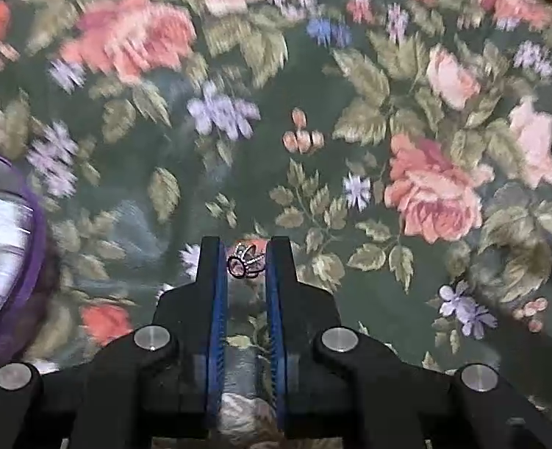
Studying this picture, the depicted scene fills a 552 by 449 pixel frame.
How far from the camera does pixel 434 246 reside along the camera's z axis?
0.640ft

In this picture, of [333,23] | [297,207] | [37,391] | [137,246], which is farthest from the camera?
[333,23]

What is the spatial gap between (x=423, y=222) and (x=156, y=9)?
0.530 ft

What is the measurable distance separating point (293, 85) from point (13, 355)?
6.20 inches

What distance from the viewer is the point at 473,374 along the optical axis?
7.4 centimetres

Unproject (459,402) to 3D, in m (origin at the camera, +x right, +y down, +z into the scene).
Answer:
(0.032, 0.032, 0.071)

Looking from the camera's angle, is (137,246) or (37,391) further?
(137,246)

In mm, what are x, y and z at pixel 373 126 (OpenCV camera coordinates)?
(46, -45, 204)

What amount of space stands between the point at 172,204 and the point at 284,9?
122 millimetres

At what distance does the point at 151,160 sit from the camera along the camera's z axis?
0.17m

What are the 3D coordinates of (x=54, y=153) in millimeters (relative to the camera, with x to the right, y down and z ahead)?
(-91, -27, 169)

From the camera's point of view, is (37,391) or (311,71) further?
(311,71)

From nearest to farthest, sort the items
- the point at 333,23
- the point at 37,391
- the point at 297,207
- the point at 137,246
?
1. the point at 37,391
2. the point at 137,246
3. the point at 297,207
4. the point at 333,23

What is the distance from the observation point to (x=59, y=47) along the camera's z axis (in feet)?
0.56

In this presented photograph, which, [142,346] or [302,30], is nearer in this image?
[142,346]

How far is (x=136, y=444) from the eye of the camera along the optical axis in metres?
0.06

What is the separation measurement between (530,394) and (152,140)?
18.8cm

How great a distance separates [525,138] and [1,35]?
10.47 inches

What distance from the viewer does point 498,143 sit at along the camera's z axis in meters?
0.21

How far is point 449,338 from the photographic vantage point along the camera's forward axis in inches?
6.89

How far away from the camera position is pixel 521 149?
0.667 feet

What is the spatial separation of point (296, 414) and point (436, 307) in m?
0.13

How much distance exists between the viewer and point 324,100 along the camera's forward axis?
0.20 metres
